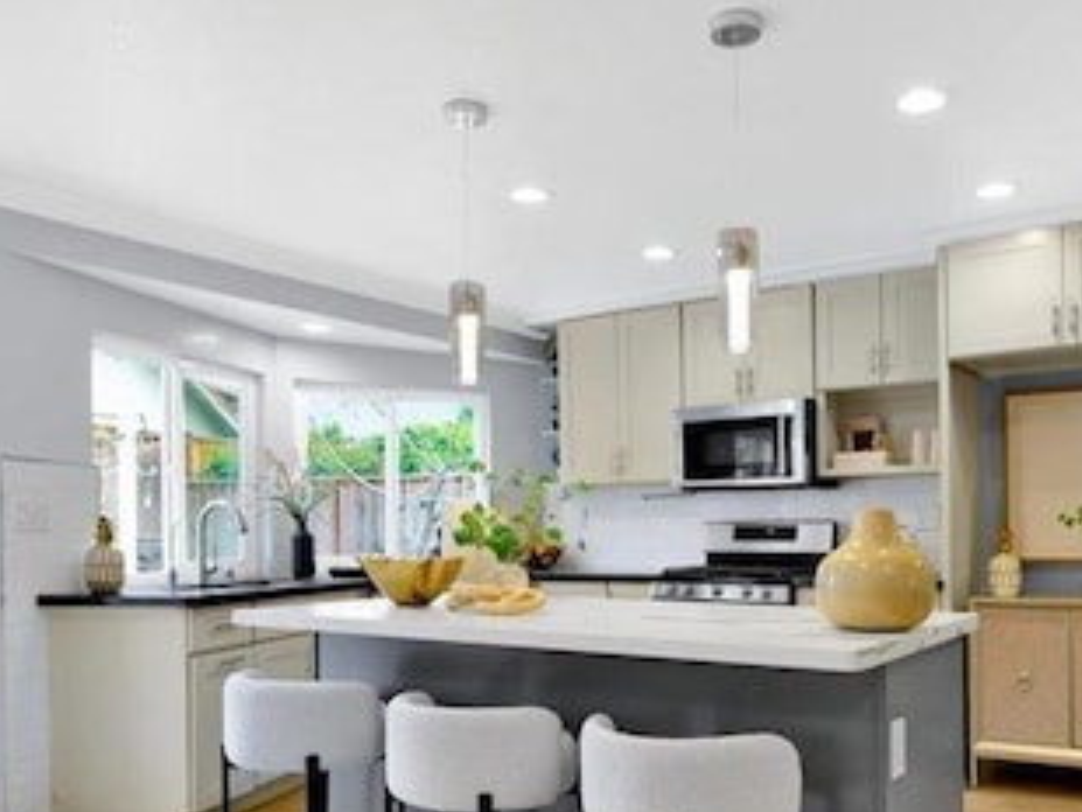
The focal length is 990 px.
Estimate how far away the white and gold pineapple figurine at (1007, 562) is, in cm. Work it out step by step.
Opposite edges: (1005, 524), (1005, 599)
True size: about 34.1 cm
Size in the image = 599 - 524 = 75 px
Distance = focal length * true size / size in the image = 990 * 34.1 / 75 = 450.1 cm
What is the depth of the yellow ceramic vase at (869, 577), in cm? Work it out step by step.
Opposite edges: (875, 506), (875, 633)
True size: about 27.8 cm
Size in the image = 633 - 506 = 127 px
Distance = focal length * true size / size in the image = 990 * 27.8 / 127 = 216.7 cm
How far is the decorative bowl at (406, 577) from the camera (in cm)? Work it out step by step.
Opposite edges: (361, 561), (465, 561)
True size: about 29.4 cm
Size in the image = 465 - 361 = 104 px
Distance = focal length * true size / size in the image = 990 * 29.4 / 104 = 279.9 cm
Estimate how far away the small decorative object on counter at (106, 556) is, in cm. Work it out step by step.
Opposite edges: (104, 514), (104, 598)
True size: about 33.8 cm
Size in the image = 598 - 514 = 84 px
Distance = focal length * true size / size in the image = 990 * 33.8 / 84 = 398.4 cm
